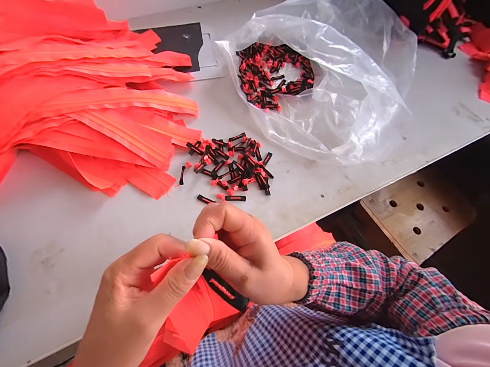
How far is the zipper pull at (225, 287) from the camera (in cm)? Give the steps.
Edge pixels: (202, 272), (247, 308)
True span ≈ 4.8 cm
Span in the image = √((247 − 202)² + (308 − 272)²) = 58 px
Focal length ≈ 210 px
Depth = focal length × true span ÷ span in the image = 210 × 4.8 ÷ 58 = 17.4 cm
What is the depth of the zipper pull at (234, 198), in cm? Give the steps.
Edge pixels: (224, 197), (246, 198)
True span ≈ 4.9 cm
Span in the image = √((246 − 224)² + (198 − 197)²) = 22 px
Depth = focal length × true span ÷ span in the image = 210 × 4.9 ÷ 22 = 46.8 cm
